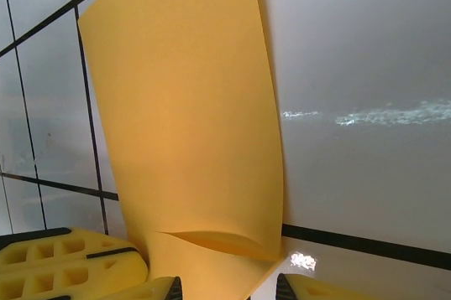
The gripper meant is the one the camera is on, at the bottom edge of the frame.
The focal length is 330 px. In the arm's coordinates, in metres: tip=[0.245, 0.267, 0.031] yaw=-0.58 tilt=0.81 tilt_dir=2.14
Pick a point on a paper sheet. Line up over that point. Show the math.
Paper sheet: at (173, 37)
Spot straight below the gripper: (271, 268)
Offset right in the picture ~ -0.040 m
Offset up in the picture ~ 0.077 m
Picture right, in the arm's axes = (cos(yaw), sin(yaw)) = (cos(-0.58), sin(-0.58)) = (0.836, -0.548)
Picture up, in the arm's axes = (-sin(yaw), cos(yaw)) = (0.548, 0.836)
Move = offset right * picture right + offset up * picture up = -0.040 * (0.836, -0.548) + 0.077 * (0.548, 0.836) = (0.009, 0.086) m
Goal = tip + move = (0.245, 0.267) + (0.009, 0.086) = (0.254, 0.353) m
Length of the move = sqrt(0.009**2 + 0.086**2) = 0.086 m
Lined up before moving (within 0.02 m)? 0.086 >= 0.02, so no
